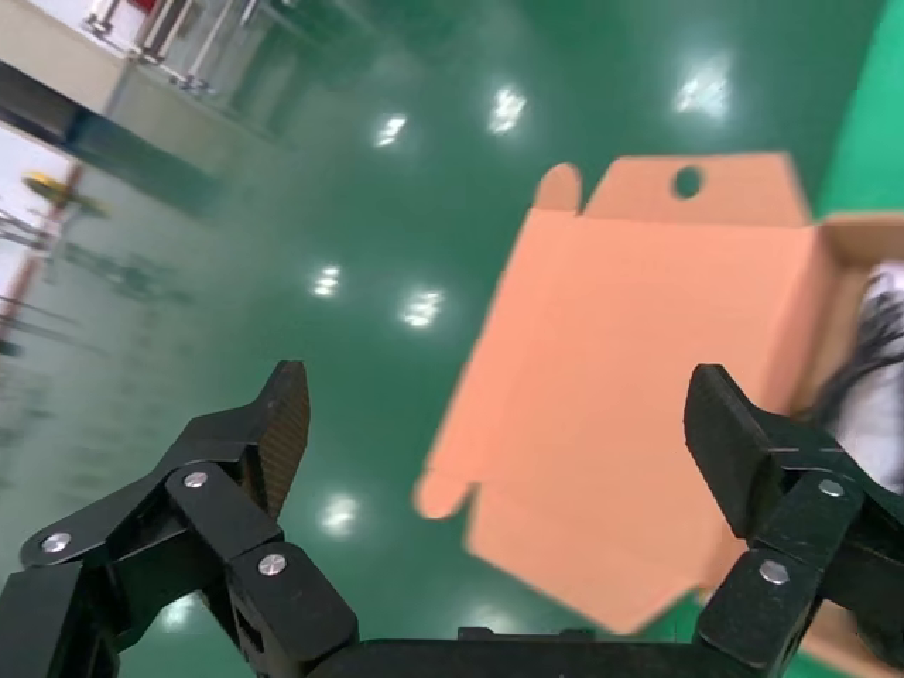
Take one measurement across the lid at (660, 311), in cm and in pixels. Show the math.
Real size ≈ 34.9 cm
Endpoints: (546, 595), (723, 156)
Size in the image = √((723 − 546)² + (595 − 156)²) = 473 px
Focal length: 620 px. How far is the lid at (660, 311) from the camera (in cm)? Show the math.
Depth = focal length × real size ÷ size in the image = 620 × 34.9 ÷ 473 = 45.7 cm
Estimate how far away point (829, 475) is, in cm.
10.7
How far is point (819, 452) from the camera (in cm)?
11.8
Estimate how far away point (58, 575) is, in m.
0.09
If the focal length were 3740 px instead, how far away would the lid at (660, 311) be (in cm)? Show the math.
Depth = focal length × real size ÷ size in the image = 3740 × 34.9 ÷ 473 = 276.0 cm
